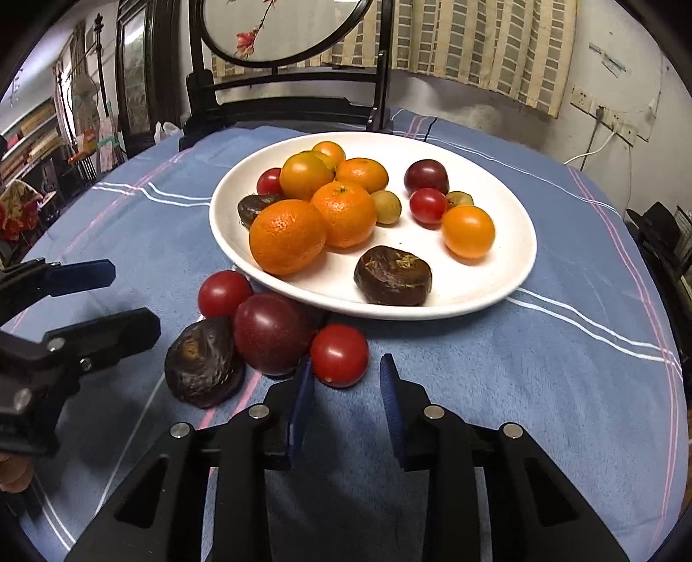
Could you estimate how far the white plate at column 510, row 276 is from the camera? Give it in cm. 13.5 cm
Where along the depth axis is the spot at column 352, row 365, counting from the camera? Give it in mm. 111 mm
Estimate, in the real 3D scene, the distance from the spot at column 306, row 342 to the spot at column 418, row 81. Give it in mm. 1037 mm
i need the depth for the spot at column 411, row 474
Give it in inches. 3.8 in
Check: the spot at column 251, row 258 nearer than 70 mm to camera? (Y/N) N
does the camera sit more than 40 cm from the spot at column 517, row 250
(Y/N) N
